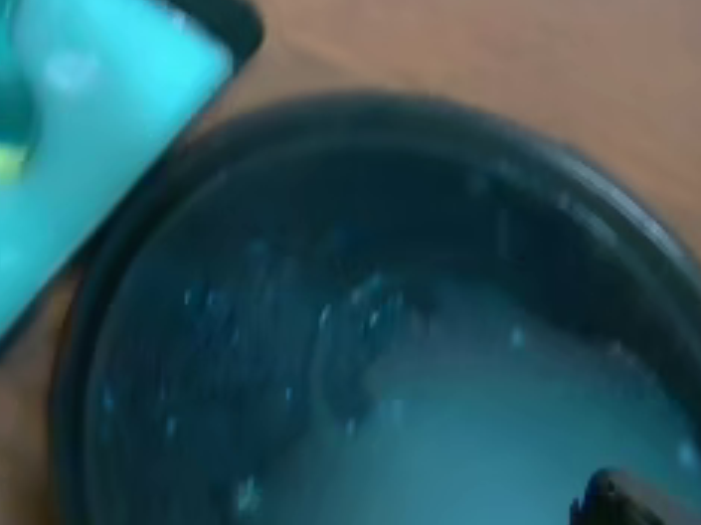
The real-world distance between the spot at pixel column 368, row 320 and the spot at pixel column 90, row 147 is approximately 15.9 centimetres.
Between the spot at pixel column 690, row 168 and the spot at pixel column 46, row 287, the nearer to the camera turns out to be the spot at pixel column 46, row 287.
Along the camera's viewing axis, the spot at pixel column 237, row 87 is 51.6 centimetres out.
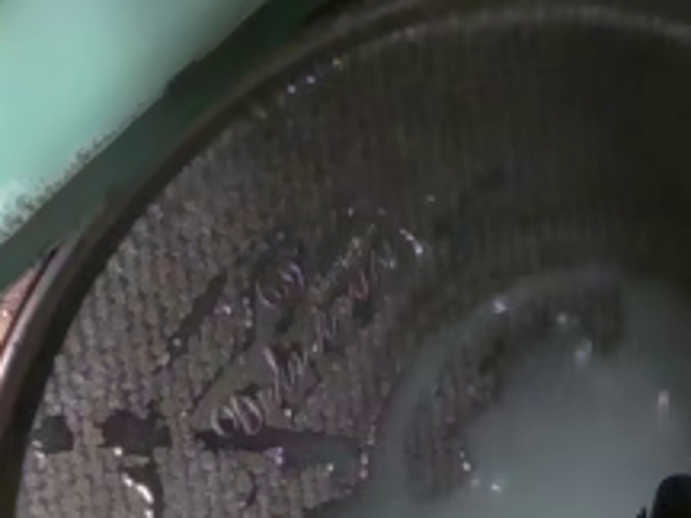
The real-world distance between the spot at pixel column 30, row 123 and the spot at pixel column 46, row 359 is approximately 6.7 centimetres.
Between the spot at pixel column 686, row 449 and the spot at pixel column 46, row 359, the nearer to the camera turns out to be the spot at pixel column 46, row 359.
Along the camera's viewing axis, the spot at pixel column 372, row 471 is 32.5 centimetres out.
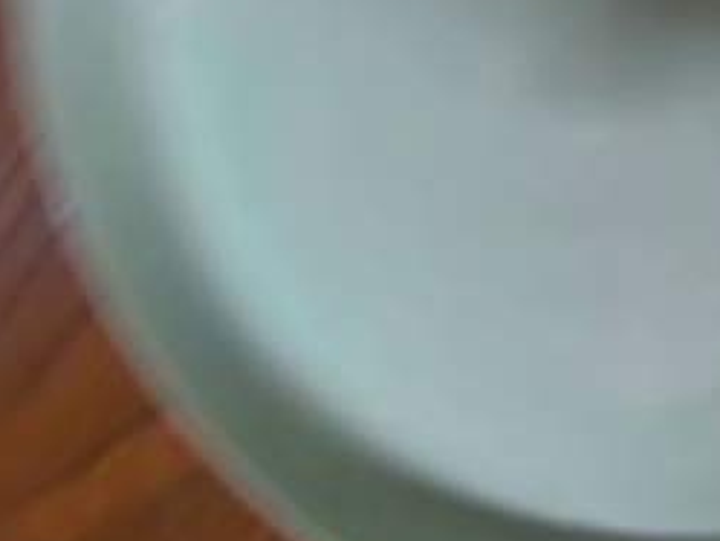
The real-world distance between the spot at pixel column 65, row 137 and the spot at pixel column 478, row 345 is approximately 8.1 centimetres.
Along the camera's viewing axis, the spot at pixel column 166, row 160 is 18.6 centimetres out.
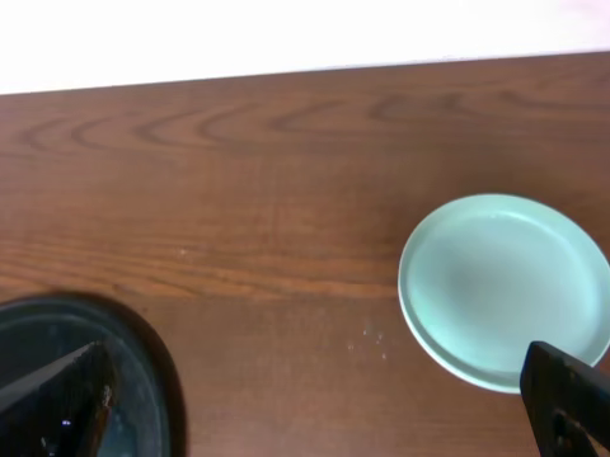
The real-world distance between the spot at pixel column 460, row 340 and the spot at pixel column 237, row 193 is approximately 30.0 centimetres.
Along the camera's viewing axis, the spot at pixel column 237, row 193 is 50.8 centimetres out.
